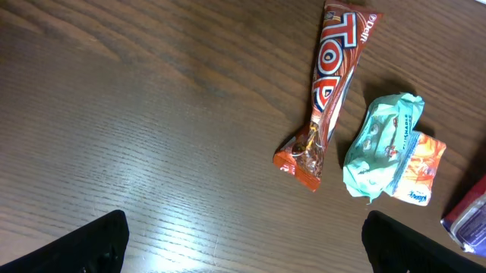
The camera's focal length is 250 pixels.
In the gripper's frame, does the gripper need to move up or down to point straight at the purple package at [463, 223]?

down

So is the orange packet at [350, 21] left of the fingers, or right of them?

right

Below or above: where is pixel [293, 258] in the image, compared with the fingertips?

below

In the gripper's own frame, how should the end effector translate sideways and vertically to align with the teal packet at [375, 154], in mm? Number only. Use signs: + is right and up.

131, -51

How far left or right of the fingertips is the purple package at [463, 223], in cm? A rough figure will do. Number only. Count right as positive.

25

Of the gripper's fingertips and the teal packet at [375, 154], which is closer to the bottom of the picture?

the gripper's fingertips

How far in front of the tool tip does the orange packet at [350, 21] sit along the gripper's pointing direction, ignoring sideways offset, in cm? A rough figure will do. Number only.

17

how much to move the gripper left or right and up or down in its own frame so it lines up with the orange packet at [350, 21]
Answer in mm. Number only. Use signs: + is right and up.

93, 69

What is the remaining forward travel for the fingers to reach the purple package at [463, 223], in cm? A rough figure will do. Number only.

14

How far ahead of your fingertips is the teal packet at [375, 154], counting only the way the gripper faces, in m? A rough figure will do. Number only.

0.14

